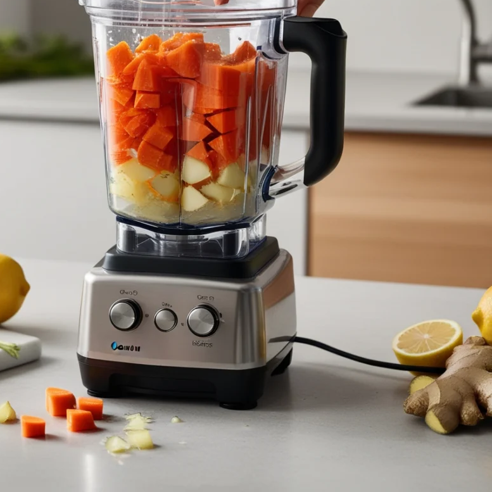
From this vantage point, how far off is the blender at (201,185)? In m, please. Around 1.43 m.
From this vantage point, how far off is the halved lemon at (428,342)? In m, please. Around 1.51 m.
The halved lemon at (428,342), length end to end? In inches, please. Somewhere around 3 in.
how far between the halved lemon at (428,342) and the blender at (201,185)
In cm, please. My estimate is 28 cm.
